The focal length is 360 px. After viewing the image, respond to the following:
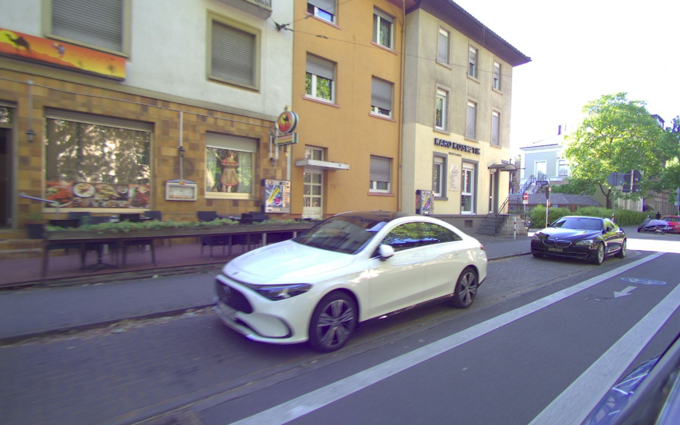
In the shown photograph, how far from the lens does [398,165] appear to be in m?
15.6

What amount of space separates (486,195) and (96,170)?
1738 cm

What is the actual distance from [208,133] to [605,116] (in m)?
41.8

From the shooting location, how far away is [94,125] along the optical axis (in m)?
8.70

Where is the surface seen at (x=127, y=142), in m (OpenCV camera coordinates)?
(-5.50, -1.75, 9.19)

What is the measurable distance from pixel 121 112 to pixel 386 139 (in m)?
9.75

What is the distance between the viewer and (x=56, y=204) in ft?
27.0

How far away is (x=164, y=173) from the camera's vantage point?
9.40 m

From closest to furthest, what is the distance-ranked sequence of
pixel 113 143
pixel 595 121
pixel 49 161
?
pixel 49 161
pixel 113 143
pixel 595 121

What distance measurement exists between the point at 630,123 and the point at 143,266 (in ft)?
147

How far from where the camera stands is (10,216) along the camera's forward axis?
7.76 m

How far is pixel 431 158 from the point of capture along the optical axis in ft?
52.1

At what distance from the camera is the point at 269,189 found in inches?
441

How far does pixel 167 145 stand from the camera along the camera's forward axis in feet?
31.0

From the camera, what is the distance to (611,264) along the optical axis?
10589 millimetres

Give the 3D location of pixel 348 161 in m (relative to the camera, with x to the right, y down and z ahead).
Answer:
(0.30, -1.86, 13.69)

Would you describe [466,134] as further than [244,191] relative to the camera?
Yes

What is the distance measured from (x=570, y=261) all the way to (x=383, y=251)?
8897mm

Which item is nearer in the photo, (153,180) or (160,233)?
(160,233)

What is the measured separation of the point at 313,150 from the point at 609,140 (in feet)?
124

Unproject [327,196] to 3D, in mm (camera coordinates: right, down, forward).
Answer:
(-459, -559, 13107)

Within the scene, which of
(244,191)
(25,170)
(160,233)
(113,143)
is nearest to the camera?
(160,233)
